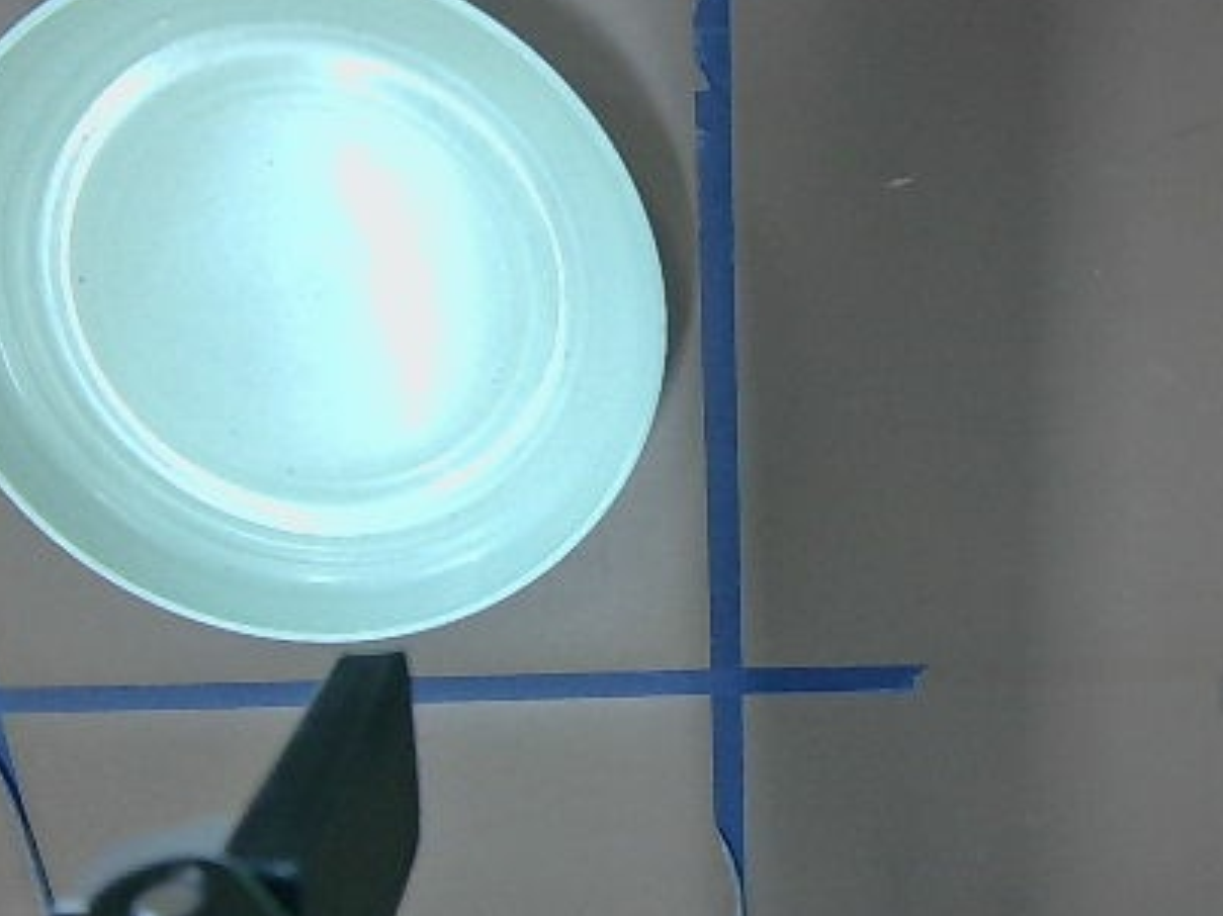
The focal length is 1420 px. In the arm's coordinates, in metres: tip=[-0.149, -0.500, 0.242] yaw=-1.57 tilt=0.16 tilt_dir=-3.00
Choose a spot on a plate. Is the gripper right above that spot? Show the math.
Plate: at (289, 280)
Spot straight below the gripper: (772, 162)
Offset right in the image ≈ -0.134 m
Offset up in the image ≈ -0.029 m
Image right, in the arm's axes = (cos(yaw), sin(yaw)) = (cos(-1.57), sin(-1.57)) = (0.001, -1.000)
Image up, in the arm's axes = (-sin(yaw), cos(yaw)) = (1.000, 0.001)
Move = offset right * image right + offset up * image up = -0.134 * (0.001, -1.000) + (-0.029) * (1.000, 0.001) = (-0.029, 0.134) m
Target = tip + move = (-0.149, -0.500) + (-0.029, 0.134) = (-0.178, -0.366) m
Distance to move = sqrt((-0.029)^2 + 0.134^2) = 0.137 m
Lined up (within 0.02 m)? 0.137 >= 0.02, so no
